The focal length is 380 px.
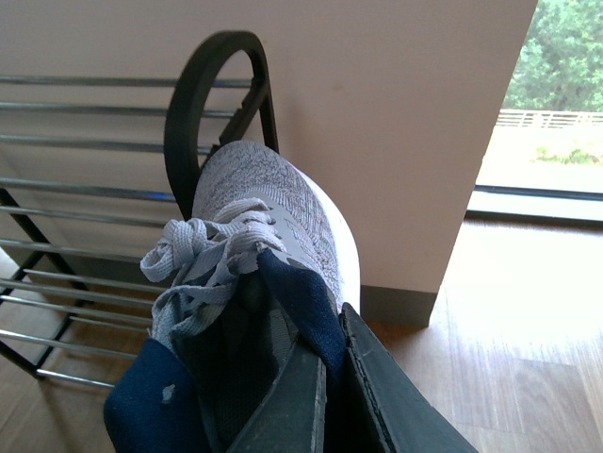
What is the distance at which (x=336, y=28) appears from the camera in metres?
0.34

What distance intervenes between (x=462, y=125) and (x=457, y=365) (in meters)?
0.51

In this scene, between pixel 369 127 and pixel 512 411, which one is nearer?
pixel 369 127

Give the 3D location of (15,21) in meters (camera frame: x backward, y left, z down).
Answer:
(-0.406, 0.311, -0.228)

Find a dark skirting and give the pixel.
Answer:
[396,306]

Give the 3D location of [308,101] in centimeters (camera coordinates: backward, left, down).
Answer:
(-39.3, -0.8, -13.5)

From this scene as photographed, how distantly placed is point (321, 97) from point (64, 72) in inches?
11.89

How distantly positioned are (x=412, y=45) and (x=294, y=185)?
0.800 feet

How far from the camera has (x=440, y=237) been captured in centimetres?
49.6

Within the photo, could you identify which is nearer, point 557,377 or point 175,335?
point 175,335

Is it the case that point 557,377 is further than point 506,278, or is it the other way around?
point 506,278

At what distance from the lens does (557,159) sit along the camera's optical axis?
40.18 inches

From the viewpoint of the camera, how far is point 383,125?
397 mm

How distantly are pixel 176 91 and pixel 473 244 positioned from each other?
36.32 inches

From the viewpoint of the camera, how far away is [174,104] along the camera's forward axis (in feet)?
0.68

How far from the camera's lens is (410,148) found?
41.0 cm

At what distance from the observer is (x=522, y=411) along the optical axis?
2.134ft

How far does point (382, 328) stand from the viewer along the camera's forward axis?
749mm
